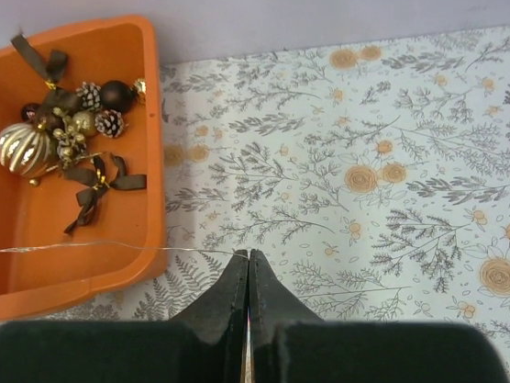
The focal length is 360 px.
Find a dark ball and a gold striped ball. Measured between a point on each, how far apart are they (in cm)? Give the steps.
Dark ball: pixel (117, 97), depth ≈ 52.1 cm
Gold striped ball: pixel (26, 151), depth ≈ 47.4 cm
Gap in the image plane ≈ 13.6 cm
Depth gap = 52.1 − 47.4 = 4.7 cm
Total distance = √(gap in the image plane² + depth gap²) = √(13.6² + 4.7²) = 14.4 cm
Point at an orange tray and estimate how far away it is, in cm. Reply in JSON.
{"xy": [2, 212], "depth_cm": 48.4}
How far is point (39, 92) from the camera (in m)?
0.543
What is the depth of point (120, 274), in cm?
33.5
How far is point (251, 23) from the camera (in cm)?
51.5
